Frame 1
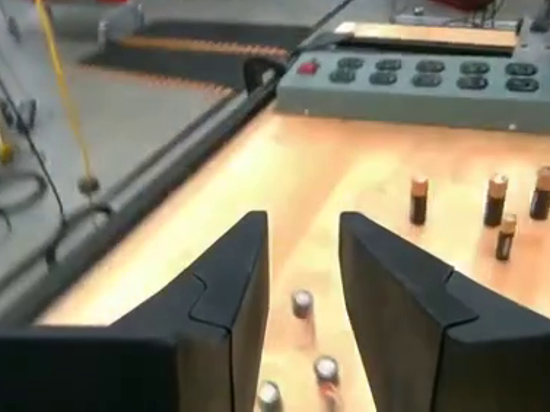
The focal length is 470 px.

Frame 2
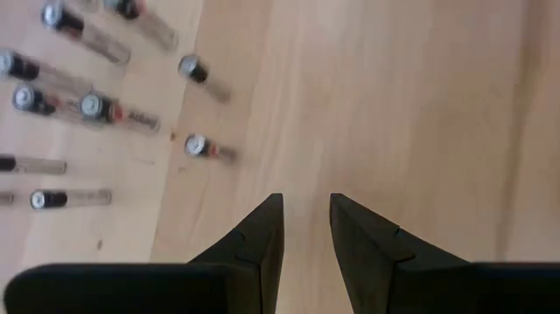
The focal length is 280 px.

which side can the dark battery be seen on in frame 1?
right
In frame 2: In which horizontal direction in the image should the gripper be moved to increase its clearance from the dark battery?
right
